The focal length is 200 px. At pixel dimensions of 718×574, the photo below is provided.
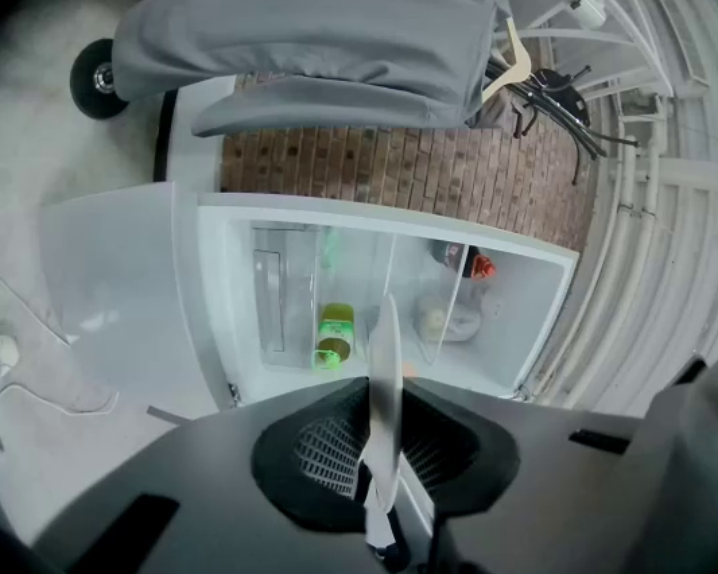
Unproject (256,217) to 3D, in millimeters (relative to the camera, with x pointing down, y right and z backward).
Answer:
(-106, -161, -293)

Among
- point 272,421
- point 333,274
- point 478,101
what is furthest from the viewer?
point 333,274

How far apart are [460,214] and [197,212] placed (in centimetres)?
95.3

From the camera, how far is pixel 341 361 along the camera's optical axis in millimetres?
599

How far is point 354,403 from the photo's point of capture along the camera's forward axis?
90mm

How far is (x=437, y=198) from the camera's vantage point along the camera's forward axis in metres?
0.81

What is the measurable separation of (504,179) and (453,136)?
34.5 centimetres

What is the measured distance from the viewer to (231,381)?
0.41 m

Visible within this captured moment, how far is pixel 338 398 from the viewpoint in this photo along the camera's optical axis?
0.271ft

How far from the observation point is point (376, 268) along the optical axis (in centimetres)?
77.0

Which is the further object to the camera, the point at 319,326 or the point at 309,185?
the point at 309,185

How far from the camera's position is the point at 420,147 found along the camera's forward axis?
2.401ft

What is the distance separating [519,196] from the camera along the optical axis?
81.0 cm

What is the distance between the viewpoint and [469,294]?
2.402ft

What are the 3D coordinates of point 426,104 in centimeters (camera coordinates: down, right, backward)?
(-37.2, 12.8, -30.9)

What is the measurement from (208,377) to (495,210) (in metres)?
1.22

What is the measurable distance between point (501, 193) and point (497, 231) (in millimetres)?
761

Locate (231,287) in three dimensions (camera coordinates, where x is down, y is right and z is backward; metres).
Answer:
(0.003, -0.230, -0.339)

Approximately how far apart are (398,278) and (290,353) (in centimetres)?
48.1

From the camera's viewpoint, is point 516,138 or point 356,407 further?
point 516,138

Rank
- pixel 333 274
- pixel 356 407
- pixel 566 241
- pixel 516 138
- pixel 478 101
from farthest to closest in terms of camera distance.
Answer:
pixel 566 241 > pixel 333 274 > pixel 516 138 > pixel 478 101 > pixel 356 407

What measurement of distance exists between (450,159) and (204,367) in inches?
42.60

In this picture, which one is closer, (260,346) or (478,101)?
(478,101)
